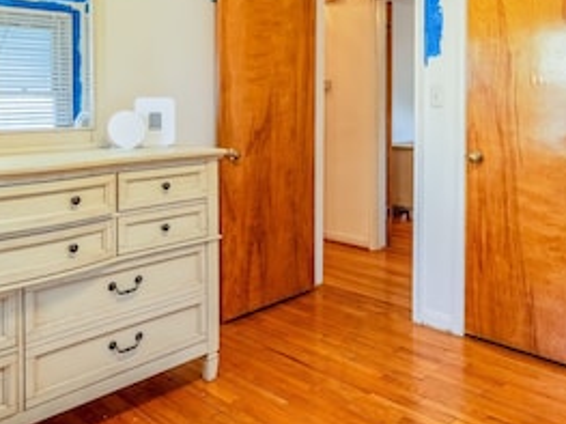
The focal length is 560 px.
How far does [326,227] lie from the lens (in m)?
5.10

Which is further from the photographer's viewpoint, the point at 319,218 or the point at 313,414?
the point at 319,218

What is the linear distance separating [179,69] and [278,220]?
3.50 ft

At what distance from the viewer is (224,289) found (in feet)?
10.4

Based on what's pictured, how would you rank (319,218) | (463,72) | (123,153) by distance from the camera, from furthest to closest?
1. (319,218)
2. (463,72)
3. (123,153)

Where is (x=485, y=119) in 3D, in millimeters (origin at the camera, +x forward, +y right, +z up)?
(2735, 1004, 472)

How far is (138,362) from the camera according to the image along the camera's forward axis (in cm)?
233

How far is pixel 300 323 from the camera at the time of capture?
3.21 meters

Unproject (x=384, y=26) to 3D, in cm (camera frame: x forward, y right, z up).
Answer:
(448, 85, 156)

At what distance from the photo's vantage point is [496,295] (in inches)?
113

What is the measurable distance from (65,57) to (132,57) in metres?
0.36

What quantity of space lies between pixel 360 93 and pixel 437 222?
184 centimetres

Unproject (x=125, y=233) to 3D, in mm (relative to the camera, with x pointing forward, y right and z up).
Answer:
(2179, -595, -64)

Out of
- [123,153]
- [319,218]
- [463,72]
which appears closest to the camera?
[123,153]

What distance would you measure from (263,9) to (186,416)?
2080 mm

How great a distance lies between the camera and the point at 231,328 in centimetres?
316

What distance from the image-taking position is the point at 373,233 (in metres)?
4.71

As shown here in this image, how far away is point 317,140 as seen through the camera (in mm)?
3591

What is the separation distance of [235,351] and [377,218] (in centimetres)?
215

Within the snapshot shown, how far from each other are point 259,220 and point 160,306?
1035mm

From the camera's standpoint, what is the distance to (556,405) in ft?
7.85

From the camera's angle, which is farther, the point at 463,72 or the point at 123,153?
the point at 463,72
